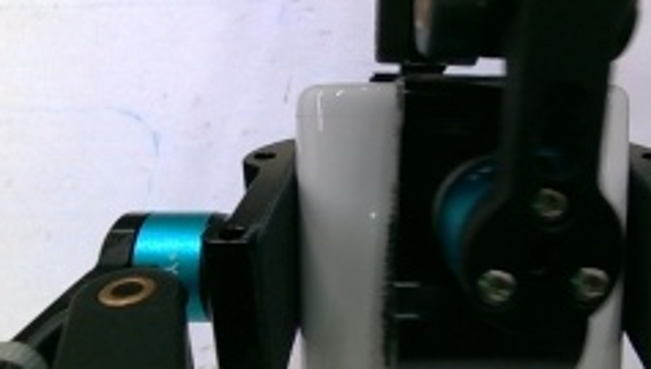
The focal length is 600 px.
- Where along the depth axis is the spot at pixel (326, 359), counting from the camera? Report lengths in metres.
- 0.089 m
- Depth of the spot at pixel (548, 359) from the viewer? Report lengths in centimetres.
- 7.7 cm
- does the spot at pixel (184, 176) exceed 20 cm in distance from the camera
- Yes
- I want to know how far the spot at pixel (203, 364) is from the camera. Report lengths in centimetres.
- 26.8 cm
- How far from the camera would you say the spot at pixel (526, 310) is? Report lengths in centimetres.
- 7.1 cm
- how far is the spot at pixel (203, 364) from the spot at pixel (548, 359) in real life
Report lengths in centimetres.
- 21.5 cm
